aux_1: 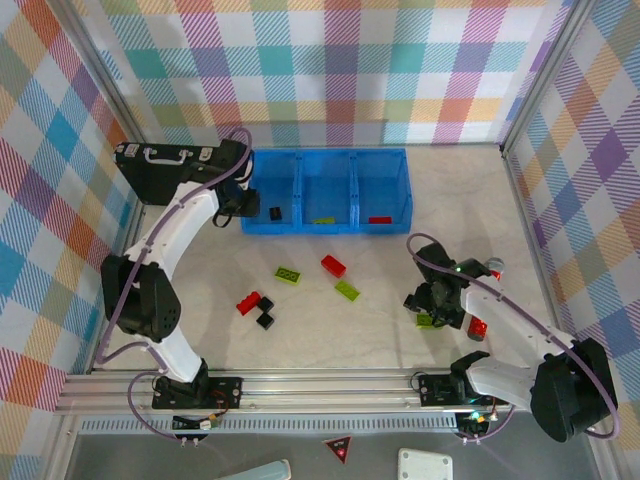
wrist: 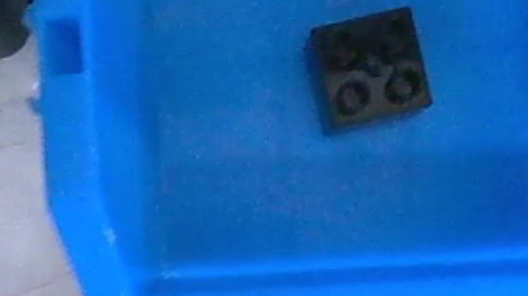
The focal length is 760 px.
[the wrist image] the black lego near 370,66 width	3.2 centimeters
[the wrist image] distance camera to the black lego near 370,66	23.2 centimeters
